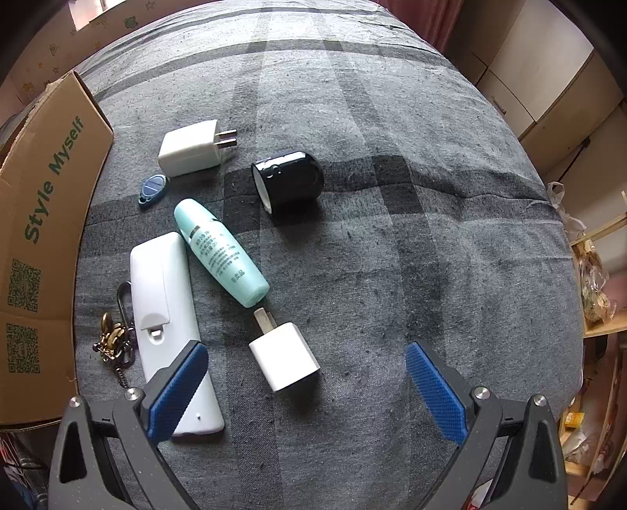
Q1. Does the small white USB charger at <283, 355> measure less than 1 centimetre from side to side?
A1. no

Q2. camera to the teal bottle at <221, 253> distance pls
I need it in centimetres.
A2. 13.1 centimetres

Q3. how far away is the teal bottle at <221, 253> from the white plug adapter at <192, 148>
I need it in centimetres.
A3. 9.6 centimetres

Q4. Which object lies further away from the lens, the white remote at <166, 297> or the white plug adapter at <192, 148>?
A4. the white plug adapter

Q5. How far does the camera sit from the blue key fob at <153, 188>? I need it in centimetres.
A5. 16.1 centimetres

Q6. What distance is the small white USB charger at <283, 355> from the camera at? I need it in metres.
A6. 0.117 metres

